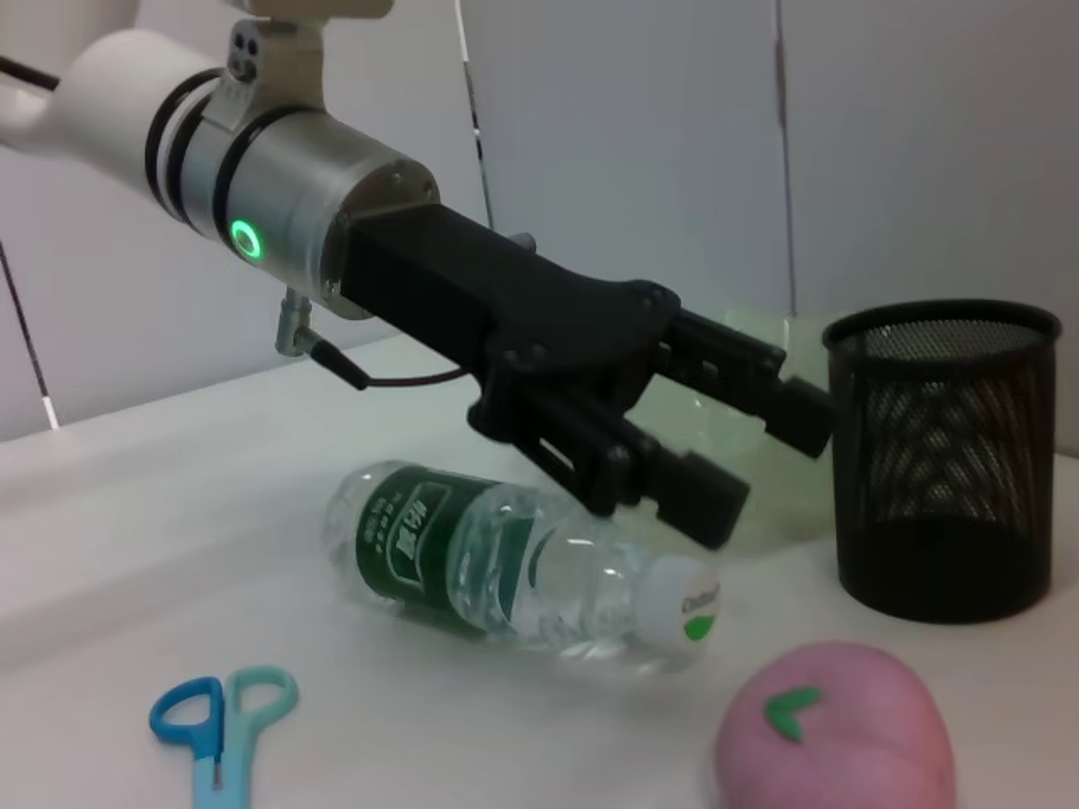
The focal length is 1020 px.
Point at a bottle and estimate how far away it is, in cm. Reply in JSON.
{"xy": [508, 563], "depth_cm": 37.7}
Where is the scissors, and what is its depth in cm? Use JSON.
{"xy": [223, 742], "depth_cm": 36.3}
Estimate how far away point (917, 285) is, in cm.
54.2
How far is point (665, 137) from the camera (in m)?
0.692
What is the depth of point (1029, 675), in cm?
34.5
